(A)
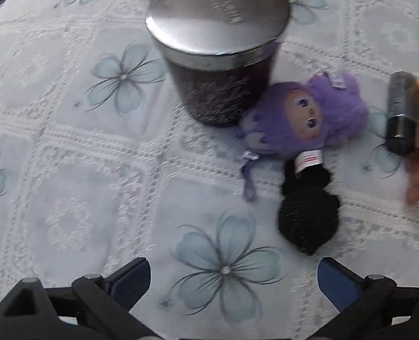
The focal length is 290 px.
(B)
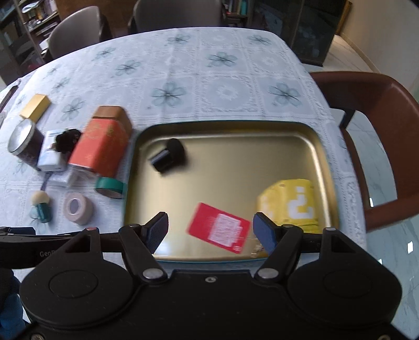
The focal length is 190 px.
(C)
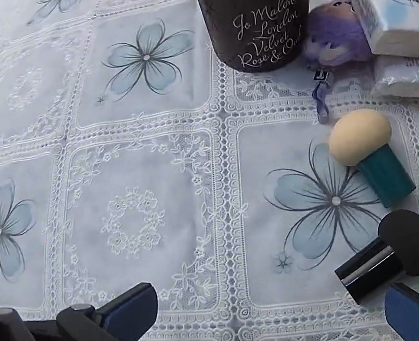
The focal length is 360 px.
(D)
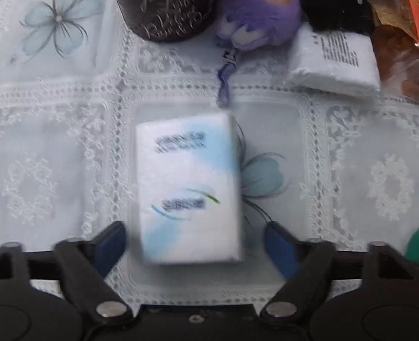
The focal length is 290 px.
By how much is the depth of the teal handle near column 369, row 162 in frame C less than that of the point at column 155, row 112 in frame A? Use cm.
4.4
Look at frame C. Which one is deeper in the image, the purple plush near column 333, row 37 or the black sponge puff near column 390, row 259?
purple plush
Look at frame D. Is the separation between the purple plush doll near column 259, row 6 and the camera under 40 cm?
Yes
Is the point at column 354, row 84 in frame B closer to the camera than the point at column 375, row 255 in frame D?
No
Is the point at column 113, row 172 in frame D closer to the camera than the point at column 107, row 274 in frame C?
Yes
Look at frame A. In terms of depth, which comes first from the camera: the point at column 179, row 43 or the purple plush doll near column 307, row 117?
point at column 179, row 43
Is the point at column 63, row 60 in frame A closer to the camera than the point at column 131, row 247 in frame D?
No
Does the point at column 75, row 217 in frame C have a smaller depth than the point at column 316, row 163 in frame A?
No
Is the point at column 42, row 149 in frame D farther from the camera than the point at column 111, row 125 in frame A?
No
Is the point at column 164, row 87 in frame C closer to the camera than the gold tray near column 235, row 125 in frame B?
Yes
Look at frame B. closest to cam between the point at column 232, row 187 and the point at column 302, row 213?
point at column 302, row 213
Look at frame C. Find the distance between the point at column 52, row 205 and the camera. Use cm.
24.7
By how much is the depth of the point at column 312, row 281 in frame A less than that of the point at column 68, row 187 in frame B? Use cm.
10.5
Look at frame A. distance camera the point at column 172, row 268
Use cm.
19.4
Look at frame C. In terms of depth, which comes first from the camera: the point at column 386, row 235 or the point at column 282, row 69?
point at column 386, row 235
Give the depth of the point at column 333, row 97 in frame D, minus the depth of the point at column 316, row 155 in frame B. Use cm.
-11.4
